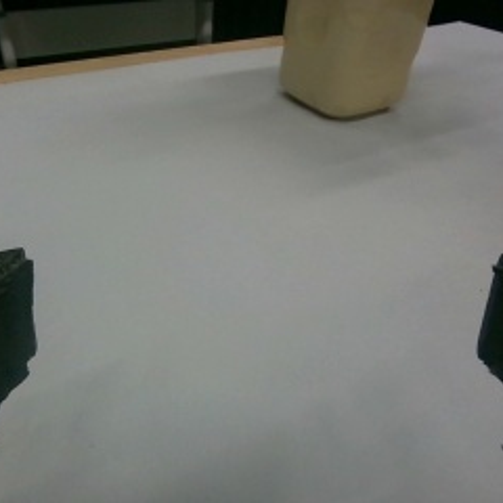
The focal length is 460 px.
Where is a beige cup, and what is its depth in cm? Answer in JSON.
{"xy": [353, 38], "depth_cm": 30.5}
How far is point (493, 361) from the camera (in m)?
0.088
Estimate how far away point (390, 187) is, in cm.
27.6
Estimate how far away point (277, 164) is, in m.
0.291
